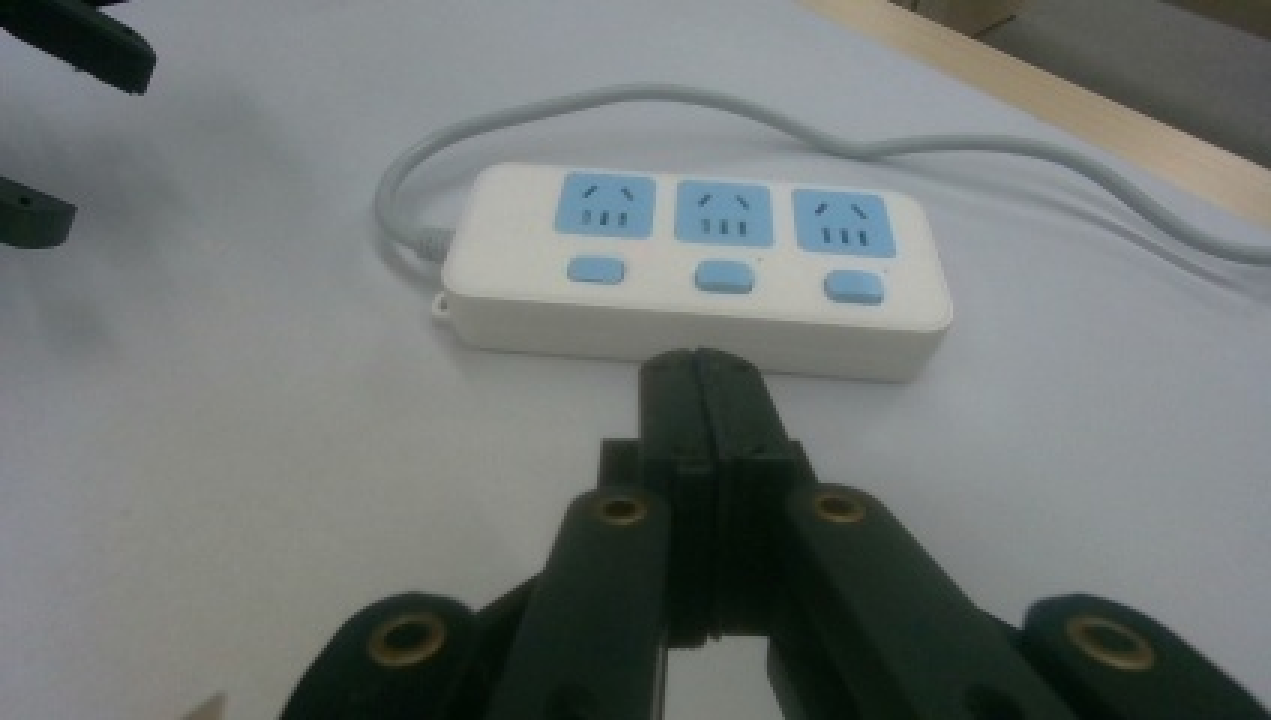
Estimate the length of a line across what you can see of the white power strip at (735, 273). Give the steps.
Actual size ≈ 16.4 cm
Opposite edges: (452, 251), (945, 290)
Size in pixels = √((945 - 452)² + (290 - 251)²) = 495 px
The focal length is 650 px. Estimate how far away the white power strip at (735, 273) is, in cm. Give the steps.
Distance = focal length · actual size / size in pixels = 650 · 16.4 / 495 = 21.5 cm
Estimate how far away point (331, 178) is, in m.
0.29
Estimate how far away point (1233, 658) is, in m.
0.17
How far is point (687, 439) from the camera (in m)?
0.09
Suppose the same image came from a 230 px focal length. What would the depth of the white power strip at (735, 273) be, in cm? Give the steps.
Distance = focal length · actual size / size in pixels = 230 · 16.4 / 495 = 7.6 cm
